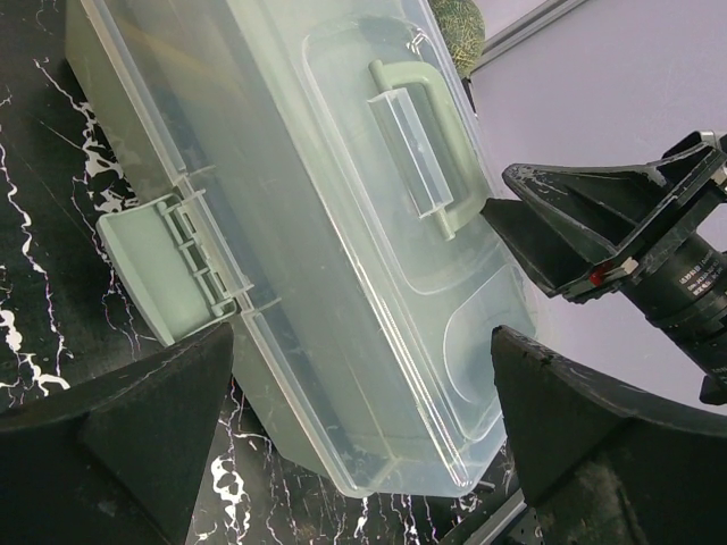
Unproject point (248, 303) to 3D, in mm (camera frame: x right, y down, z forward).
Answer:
(-79, 18, 300)

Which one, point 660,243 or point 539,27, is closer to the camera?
point 660,243

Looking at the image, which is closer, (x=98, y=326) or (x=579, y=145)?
(x=98, y=326)

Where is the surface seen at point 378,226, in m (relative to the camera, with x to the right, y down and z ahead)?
(0.008, -0.029, 0.256)

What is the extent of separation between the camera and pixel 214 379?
0.130m

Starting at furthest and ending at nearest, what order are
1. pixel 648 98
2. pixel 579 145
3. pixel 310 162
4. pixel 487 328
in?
pixel 579 145
pixel 648 98
pixel 487 328
pixel 310 162

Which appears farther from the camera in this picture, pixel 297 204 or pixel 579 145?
pixel 579 145

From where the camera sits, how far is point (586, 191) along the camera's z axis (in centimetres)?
26.4

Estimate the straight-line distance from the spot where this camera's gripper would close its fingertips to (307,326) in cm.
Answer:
14.2

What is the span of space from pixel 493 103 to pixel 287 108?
70.5cm

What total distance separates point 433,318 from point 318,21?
0.185m

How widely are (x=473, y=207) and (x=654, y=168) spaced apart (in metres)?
0.111

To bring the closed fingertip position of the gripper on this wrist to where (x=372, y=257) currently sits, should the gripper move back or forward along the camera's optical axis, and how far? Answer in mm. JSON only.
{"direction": "forward", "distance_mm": 101}

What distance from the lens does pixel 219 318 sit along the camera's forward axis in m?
0.288

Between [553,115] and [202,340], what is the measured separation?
78.4 centimetres

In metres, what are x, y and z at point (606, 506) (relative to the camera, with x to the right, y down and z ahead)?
(0.043, 0.041, 0.077)

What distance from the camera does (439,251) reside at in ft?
0.944

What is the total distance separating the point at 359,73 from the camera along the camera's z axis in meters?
0.267

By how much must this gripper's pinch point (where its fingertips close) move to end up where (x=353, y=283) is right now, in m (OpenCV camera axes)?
(-0.004, -0.016, 0.099)

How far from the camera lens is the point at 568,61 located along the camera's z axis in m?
0.721

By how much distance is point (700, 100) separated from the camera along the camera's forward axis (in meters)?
0.612

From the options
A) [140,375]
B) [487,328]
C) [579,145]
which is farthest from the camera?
[579,145]

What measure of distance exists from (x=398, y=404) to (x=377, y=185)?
0.131m

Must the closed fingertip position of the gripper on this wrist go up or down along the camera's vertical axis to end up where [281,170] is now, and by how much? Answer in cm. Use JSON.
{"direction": "up", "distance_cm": 7.8}

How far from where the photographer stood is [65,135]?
0.343 meters

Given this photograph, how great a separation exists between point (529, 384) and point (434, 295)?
164 millimetres

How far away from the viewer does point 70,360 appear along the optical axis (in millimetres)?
318
